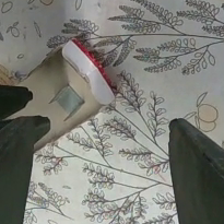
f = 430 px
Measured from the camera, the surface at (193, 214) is 11.1 centimetres away.
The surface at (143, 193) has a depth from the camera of 22.7 centimetres.
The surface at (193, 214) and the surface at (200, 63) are 9.8 centimetres apart.
